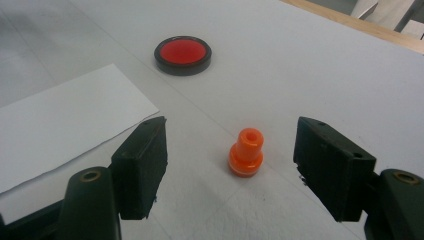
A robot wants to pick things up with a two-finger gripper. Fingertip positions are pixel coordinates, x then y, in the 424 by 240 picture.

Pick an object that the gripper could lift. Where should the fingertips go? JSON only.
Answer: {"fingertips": [[215, 151], [275, 170]]}

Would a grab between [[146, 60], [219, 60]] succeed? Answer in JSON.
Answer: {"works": true}

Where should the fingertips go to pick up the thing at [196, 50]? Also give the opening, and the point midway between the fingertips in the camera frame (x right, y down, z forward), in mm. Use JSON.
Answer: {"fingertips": [[146, 60], [219, 56]], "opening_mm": 90, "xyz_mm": [-35, -76, 269]}

